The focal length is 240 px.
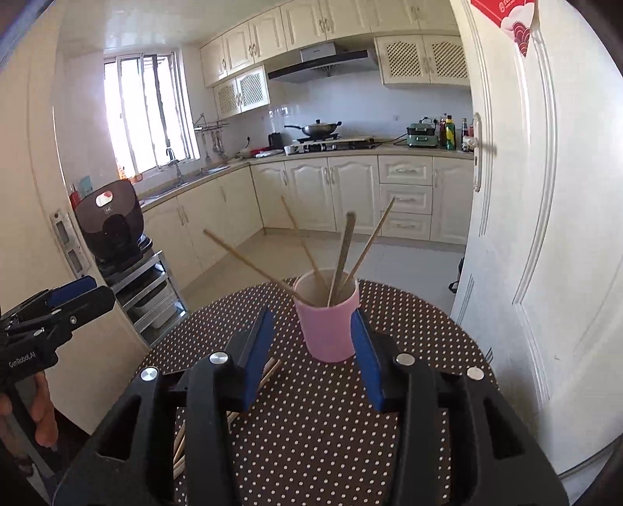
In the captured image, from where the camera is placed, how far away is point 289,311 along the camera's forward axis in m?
0.409

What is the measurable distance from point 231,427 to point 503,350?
0.519 metres

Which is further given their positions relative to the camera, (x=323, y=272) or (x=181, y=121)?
(x=181, y=121)

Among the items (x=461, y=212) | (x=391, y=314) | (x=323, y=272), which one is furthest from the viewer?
(x=461, y=212)

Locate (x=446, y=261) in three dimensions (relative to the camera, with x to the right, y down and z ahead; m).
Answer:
(0.969, 0.058, 1.532)

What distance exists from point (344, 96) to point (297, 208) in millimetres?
1141

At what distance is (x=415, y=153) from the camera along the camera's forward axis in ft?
4.655

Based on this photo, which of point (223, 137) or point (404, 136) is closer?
point (404, 136)

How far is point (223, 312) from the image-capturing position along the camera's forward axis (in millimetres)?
428

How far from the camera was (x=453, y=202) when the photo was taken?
1454 millimetres

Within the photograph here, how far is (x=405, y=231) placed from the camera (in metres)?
1.763

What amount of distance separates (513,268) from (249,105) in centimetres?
247.4

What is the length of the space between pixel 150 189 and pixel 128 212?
4.545ft

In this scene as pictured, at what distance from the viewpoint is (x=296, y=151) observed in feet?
6.643

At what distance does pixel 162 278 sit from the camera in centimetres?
87.0

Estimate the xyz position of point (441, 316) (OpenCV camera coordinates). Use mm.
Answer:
(208, 101, 333)

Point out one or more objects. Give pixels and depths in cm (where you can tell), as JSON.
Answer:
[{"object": "pink cup", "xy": [329, 327], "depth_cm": 26.8}, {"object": "standing chopsticks", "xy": [343, 257]}, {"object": "loose chopsticks", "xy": [269, 374], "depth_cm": 29.3}]

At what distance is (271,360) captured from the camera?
0.315 m
